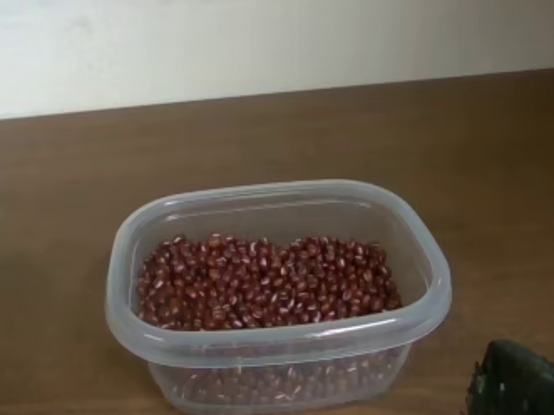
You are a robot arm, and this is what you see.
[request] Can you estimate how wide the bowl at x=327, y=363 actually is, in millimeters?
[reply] I'd put it at 154 millimeters.
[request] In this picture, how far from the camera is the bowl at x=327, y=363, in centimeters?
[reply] Depth: 24.3 centimeters.
